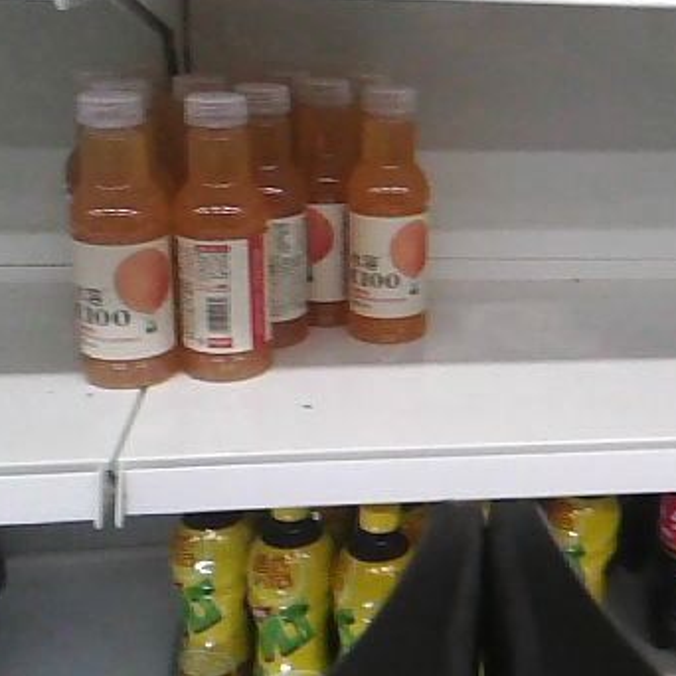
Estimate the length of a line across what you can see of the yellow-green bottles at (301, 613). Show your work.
Real size ≈ 5.8 cm
Edge pixels: (253, 613), (331, 613)
Size in pixels = 331 - 253 = 78 px
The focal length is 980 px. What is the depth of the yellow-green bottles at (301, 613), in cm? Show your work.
Distance from the camera = focal length × real size / size in pixels = 980 × 5.8 / 78 = 72.9 cm
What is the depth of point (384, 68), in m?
0.863
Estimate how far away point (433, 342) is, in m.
0.781
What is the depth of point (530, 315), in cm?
85.3
